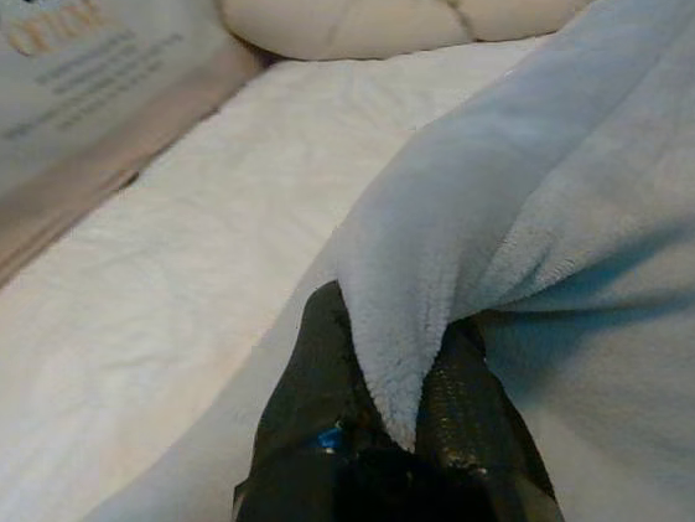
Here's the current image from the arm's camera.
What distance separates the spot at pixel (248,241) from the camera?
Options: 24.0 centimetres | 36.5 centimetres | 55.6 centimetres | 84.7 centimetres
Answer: 55.6 centimetres
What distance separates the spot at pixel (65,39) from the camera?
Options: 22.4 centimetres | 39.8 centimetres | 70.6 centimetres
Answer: 70.6 centimetres
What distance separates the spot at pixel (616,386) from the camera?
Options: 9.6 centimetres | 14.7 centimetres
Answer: 9.6 centimetres
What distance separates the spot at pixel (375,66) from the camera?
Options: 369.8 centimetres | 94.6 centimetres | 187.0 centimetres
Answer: 94.6 centimetres
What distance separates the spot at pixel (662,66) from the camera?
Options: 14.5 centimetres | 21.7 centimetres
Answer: 14.5 centimetres
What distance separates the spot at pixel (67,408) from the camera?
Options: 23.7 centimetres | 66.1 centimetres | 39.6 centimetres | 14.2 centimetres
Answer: 39.6 centimetres
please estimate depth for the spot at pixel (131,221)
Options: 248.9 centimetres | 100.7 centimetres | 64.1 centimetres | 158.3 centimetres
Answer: 64.1 centimetres
